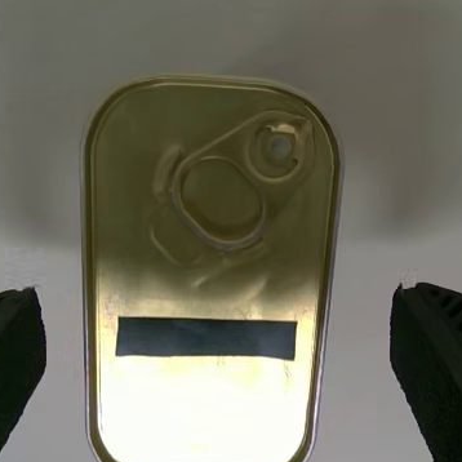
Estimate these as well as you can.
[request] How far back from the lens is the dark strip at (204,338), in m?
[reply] It's roughly 0.12 meters from the lens.
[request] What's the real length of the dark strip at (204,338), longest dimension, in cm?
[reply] I make the dark strip at (204,338) about 4 centimeters.
